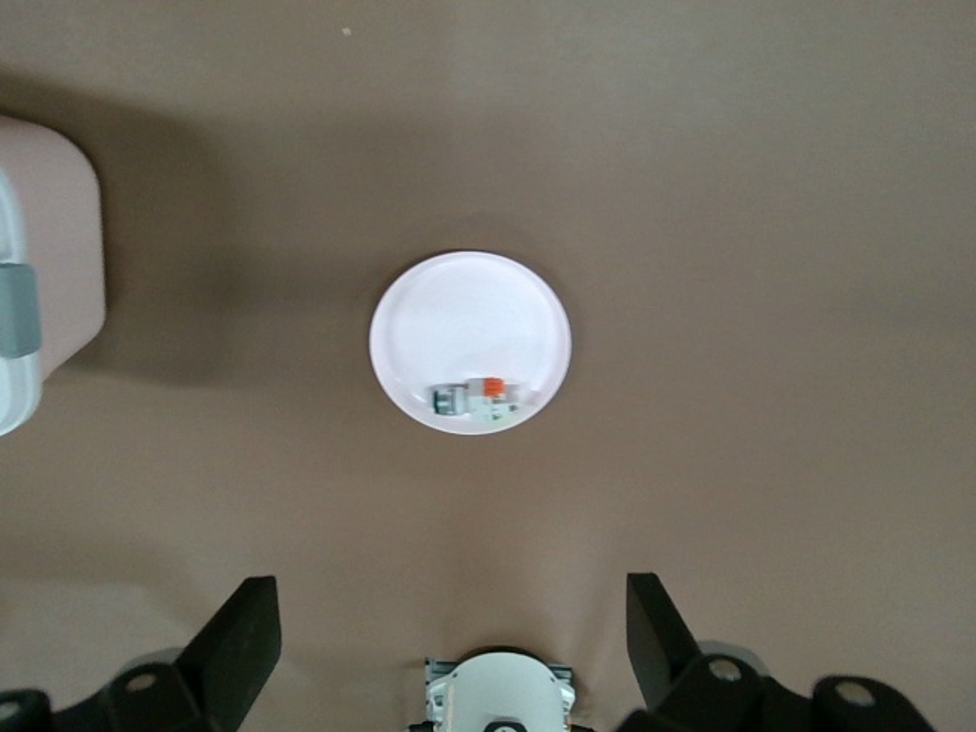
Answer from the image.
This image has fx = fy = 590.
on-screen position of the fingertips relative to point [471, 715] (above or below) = above
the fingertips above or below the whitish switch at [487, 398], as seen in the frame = below
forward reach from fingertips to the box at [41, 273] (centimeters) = 26.8
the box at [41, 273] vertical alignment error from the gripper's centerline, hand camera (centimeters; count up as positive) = 9.7
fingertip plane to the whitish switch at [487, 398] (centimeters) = 38.7
